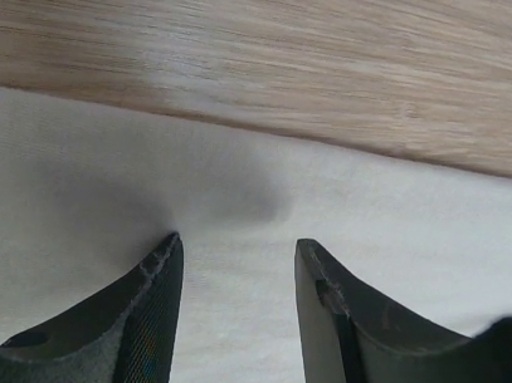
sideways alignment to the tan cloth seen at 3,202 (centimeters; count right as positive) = -5.7
